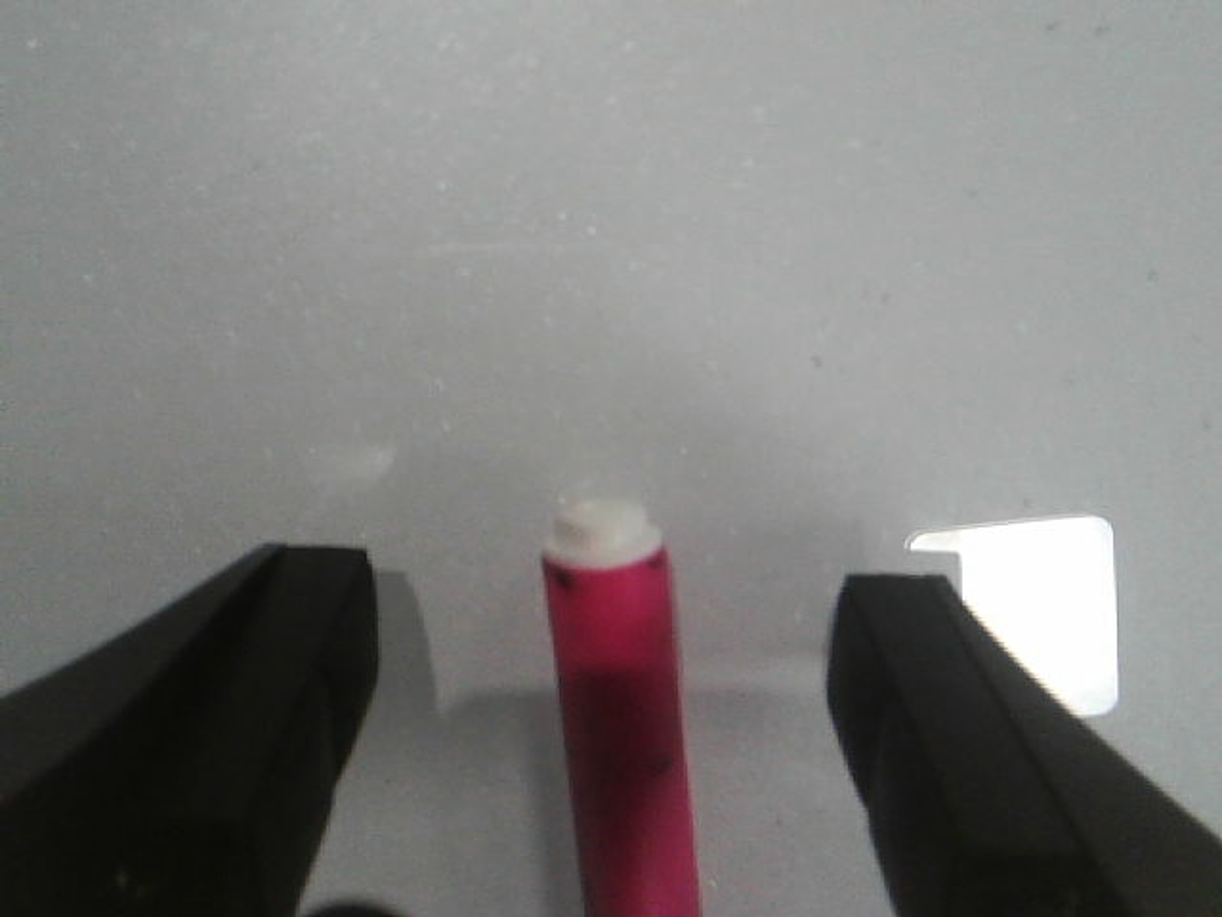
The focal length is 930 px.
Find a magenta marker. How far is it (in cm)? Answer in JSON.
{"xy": [604, 554], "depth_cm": 11.5}
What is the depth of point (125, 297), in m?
0.123
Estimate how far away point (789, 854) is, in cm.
13.4
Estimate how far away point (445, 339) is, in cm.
12.5
